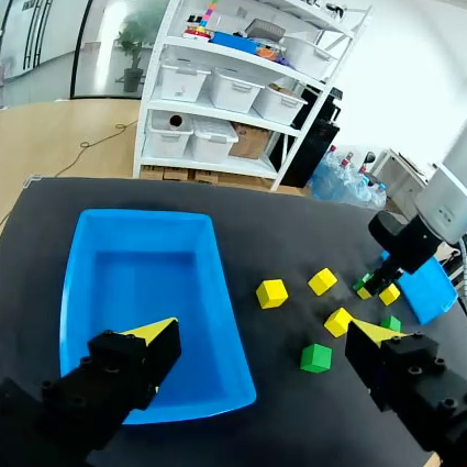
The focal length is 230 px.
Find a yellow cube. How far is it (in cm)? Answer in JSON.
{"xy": [271, 293], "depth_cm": 30.6}
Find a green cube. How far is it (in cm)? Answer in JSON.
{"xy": [315, 358], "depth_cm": 25.9}
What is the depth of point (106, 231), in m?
0.244
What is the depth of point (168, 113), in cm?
122.1
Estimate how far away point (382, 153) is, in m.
2.653
